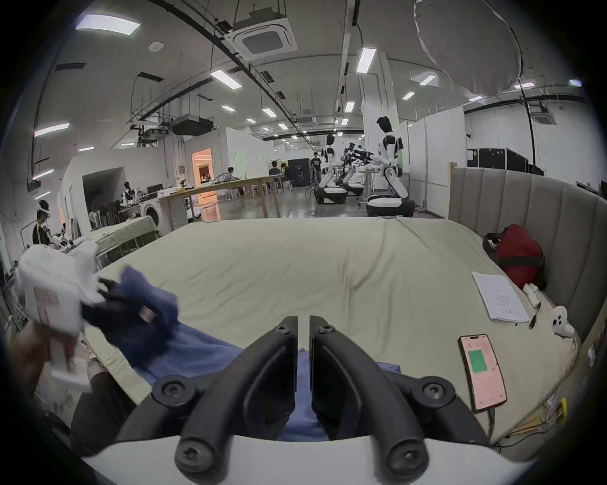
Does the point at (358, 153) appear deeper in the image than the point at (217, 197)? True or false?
false
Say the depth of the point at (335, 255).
roughly 60.5 centimetres
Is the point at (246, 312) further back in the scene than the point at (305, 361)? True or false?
true
